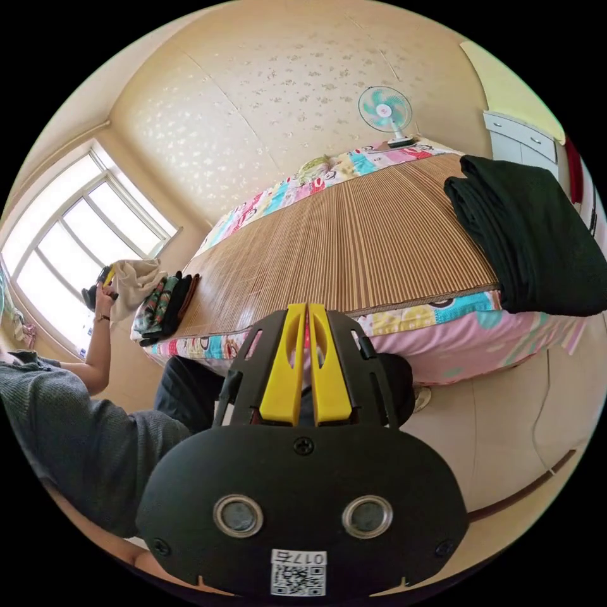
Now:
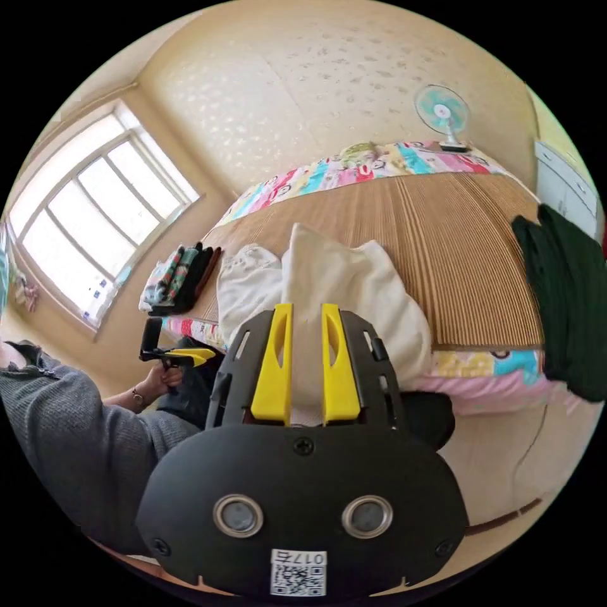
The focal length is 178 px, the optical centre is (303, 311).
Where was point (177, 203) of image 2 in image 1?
[157, 239]
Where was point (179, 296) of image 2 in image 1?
[164, 320]
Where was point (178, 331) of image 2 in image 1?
[166, 353]
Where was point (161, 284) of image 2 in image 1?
[148, 311]
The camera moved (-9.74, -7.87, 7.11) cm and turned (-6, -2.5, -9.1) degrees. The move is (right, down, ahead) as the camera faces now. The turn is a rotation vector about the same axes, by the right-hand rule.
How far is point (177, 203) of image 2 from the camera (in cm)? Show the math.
In image 1: (157, 239)
Lens distortion: too large to triangulate
Depth ≈ 181.1 cm
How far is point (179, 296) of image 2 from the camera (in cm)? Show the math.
In image 1: (164, 320)
Lens distortion: too large to triangulate
Depth ≈ 77.8 cm
